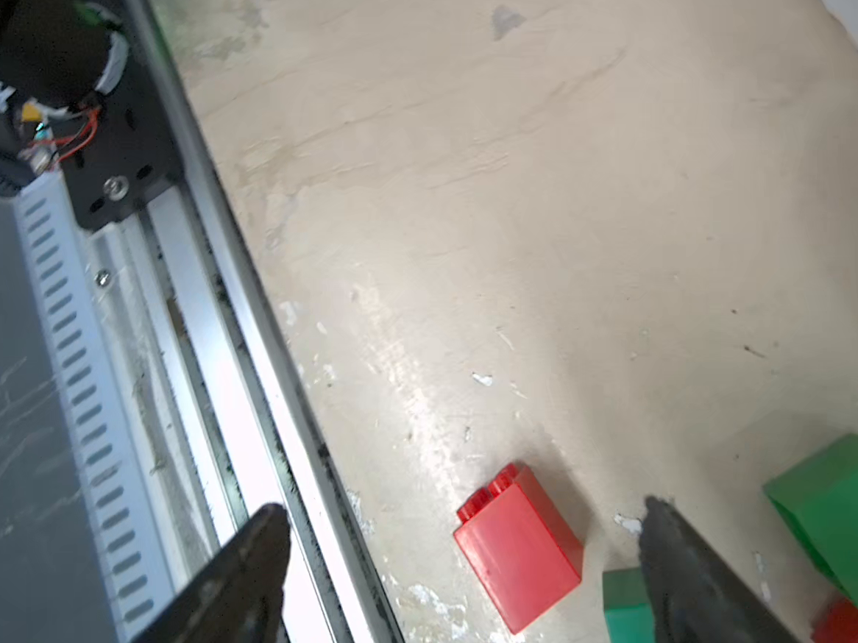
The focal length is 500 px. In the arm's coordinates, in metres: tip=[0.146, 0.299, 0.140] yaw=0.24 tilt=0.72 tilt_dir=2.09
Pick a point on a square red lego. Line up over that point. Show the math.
Square red lego: at (515, 539)
Where the gripper would land: (532, 443)
Gap right in the picture ≈ -0.004 m
Gap up in the picture ≈ -0.028 m
Picture right, in the arm's axes = (cos(yaw), sin(yaw)) = (cos(0.24), sin(0.24)) = (0.971, 0.238)
Picture up, in the arm's axes = (-sin(yaw), cos(yaw)) = (-0.238, 0.971)
Move = gap right · picture right + gap up · picture up = -0.004 · (0.971, 0.238) + (-0.028) · (-0.238, 0.971) = (0.003, -0.028) m
New position = tip + move = (0.146, 0.299) + (0.003, -0.028) = (0.149, 0.271) m
Length of the move = √(0.003² + (-0.028)²) = 0.028 m
Lined up already (within 0.02 m)? 0.028 ≥ 0.02, so no
